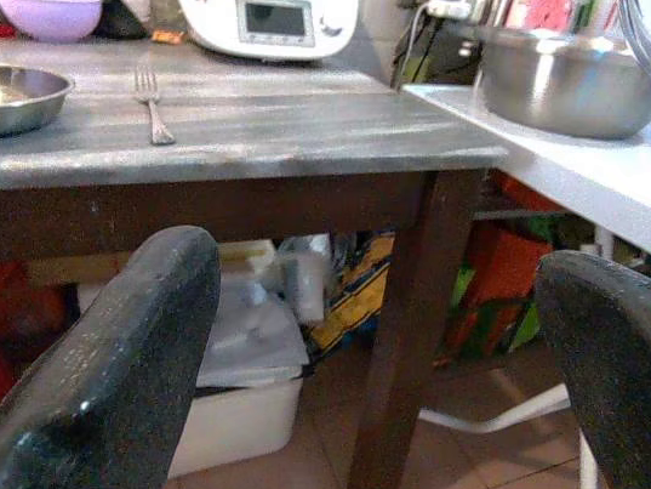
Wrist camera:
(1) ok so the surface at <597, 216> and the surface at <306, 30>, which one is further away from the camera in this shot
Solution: surface at <306, 30>
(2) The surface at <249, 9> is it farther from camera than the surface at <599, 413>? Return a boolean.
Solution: True
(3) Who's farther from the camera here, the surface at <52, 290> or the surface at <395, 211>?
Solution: surface at <52, 290>
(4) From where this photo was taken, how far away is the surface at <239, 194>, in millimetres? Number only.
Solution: 431
